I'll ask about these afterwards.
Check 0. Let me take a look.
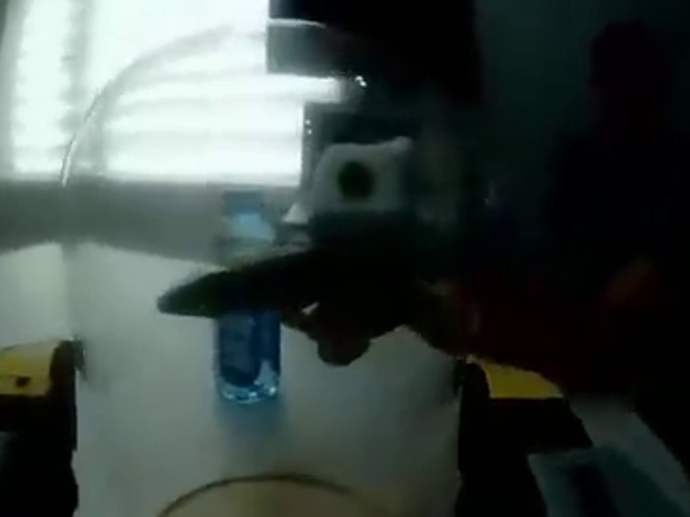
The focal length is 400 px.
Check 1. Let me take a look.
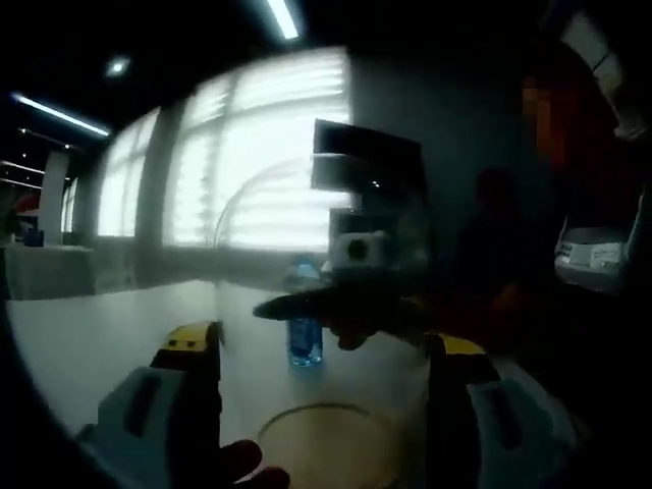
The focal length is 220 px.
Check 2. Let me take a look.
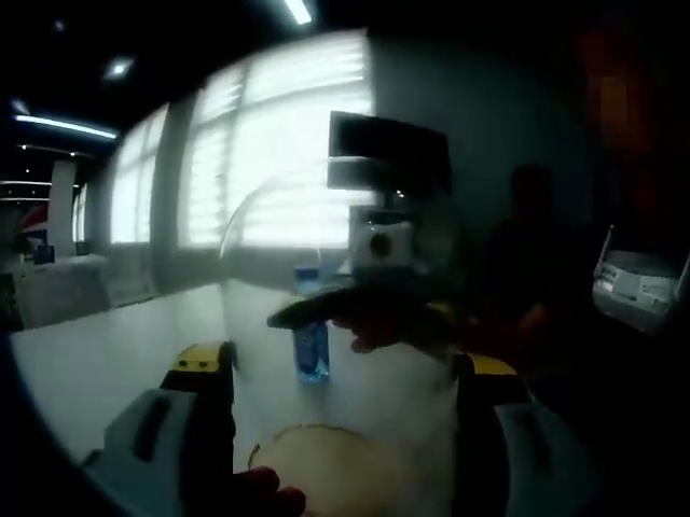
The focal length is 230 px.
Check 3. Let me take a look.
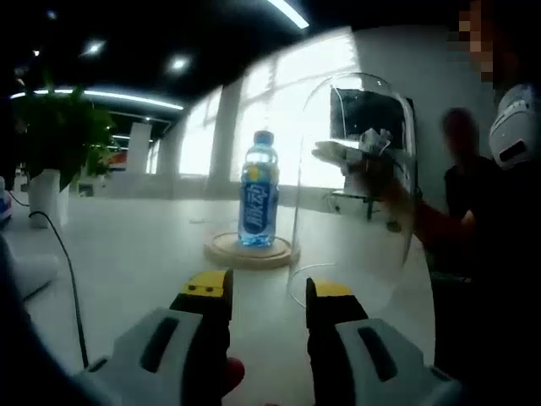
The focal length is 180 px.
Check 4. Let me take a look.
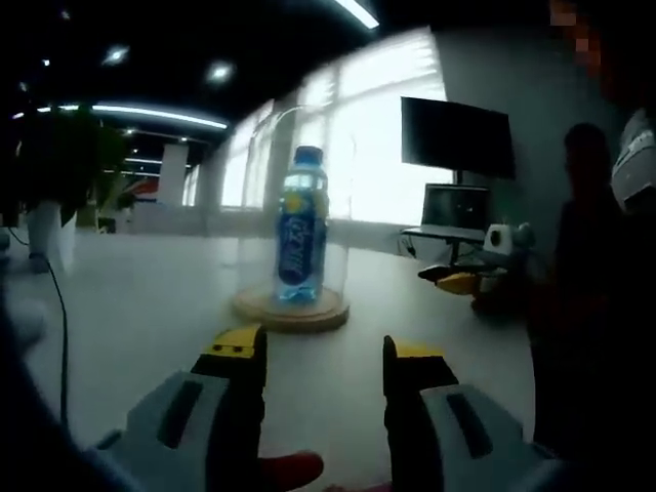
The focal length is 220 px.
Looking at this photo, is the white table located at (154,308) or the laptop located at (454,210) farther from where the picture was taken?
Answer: I think the laptop.
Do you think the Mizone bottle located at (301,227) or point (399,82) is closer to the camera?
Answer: The Mizone bottle located at (301,227) is closer to the camera.
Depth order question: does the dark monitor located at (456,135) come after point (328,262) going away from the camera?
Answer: yes
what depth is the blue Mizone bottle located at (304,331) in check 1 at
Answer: About 34 centimeters from the camera.
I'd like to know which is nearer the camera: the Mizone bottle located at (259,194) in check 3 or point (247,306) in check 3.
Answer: That would be point (247,306) in check 3.
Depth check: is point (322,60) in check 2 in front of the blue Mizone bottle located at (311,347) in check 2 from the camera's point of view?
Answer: no
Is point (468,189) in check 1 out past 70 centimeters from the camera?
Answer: yes
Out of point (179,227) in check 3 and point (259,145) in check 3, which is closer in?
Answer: Point (259,145) in check 3, it seems.
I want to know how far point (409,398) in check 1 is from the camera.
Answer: Somewhere near 23 centimeters.
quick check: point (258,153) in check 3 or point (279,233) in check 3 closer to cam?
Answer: Looks like point (258,153) in check 3.
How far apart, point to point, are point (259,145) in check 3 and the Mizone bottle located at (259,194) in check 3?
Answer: It's about 9 centimeters.
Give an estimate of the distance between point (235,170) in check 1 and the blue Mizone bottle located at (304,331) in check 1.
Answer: Looks like 151 centimeters.
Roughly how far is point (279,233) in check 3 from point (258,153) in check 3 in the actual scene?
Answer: I get 27 centimeters.
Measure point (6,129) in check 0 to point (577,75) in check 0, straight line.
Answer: approx 249 centimeters
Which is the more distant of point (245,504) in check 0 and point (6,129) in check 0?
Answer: The more distant is point (6,129) in check 0.
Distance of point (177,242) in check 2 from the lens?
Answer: Depth: 169 centimeters.
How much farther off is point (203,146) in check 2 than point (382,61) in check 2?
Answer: Estimated 38 centimeters.
